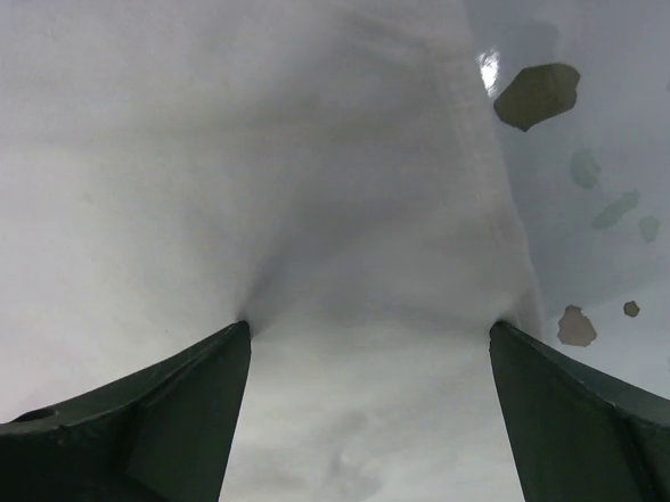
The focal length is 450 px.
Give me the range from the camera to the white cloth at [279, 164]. Approximately 11.5 cm
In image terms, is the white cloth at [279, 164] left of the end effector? Yes
